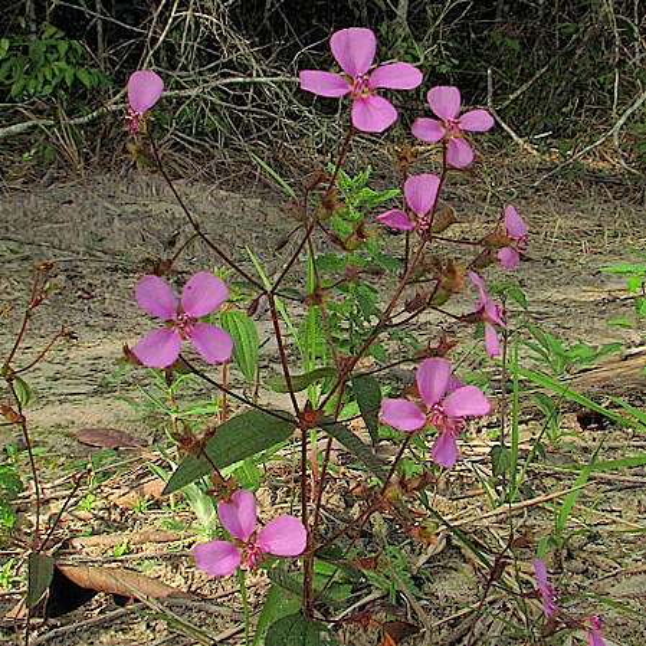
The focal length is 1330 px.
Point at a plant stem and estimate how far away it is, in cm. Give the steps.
Location: (243, 604)
Edges: (240, 567), (248, 645)
Apparent size = √((248 - 240)² + (645 - 567)²) = 78 px
Real size ≈ 3.3 cm
Depth = focal length · real size / apparent size = 1330 · 3.3 / 78 = 56.3 cm
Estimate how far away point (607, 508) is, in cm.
72.9
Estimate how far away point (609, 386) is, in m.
0.875
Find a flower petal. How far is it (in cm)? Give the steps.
Location: (396, 76)
Edges: (370, 78), (423, 76)
Apparent size = √((423 - 370)² + (78 - 76)²) = 53 px
Real size ≈ 2.0 cm
Depth = focal length · real size / apparent size = 1330 · 2.0 / 53 = 50.2 cm
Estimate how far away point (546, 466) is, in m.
0.764
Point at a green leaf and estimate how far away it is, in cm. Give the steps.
Location: (233, 445)
Edges: (163, 492), (288, 413)
Apparent size = √((288 - 163)² + (492 - 413)²) = 148 px
Real size ≈ 5.9 cm
Depth = focal length · real size / apparent size = 1330 · 5.9 / 148 = 53.0 cm
